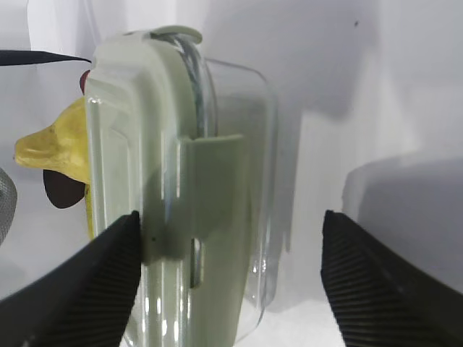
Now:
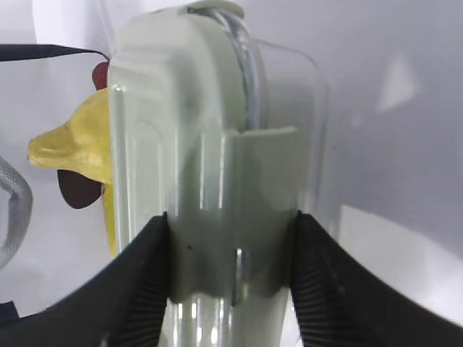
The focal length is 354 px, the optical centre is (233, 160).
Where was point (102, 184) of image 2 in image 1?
[84, 184]
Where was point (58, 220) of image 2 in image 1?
[42, 218]
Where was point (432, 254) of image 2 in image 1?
hidden
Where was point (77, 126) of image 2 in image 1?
[60, 129]
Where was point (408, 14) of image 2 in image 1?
[335, 39]
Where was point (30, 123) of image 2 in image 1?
[18, 125]
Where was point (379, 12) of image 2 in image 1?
[314, 37]
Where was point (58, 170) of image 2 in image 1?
[44, 171]
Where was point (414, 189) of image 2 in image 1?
[342, 189]
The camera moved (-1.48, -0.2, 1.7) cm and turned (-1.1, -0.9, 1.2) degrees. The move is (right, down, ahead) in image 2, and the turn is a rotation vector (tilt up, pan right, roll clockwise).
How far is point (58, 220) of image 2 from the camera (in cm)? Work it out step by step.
Same point in image 1: (42, 218)
Lens distortion: small
Without the rotation = (42, 218) rotated by (1.1, 0.9, -1.2) degrees = (51, 214)
Disparity in x = 51 − 58 = -7 px, too small to triangulate
Depth by eye ≈ 31.8 cm
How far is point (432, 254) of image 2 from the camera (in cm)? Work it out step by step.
Same point in image 1: hidden, so can't triangulate
Depth by eye ≈ 11.1 cm
